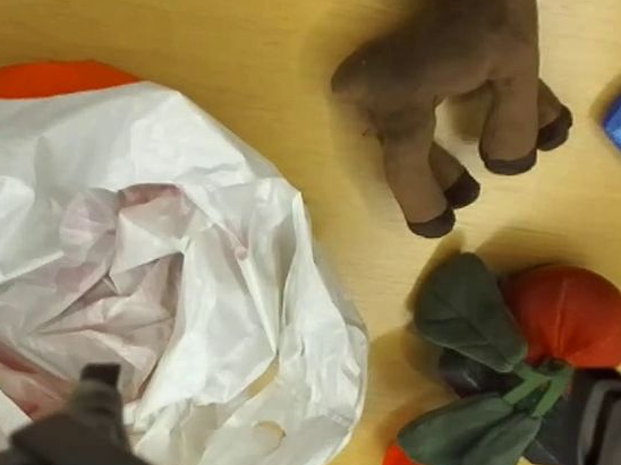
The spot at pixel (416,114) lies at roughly 18.6 in from the camera.
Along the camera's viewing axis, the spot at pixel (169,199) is 18.6 in out.
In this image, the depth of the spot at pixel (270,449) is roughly 20.2 in.
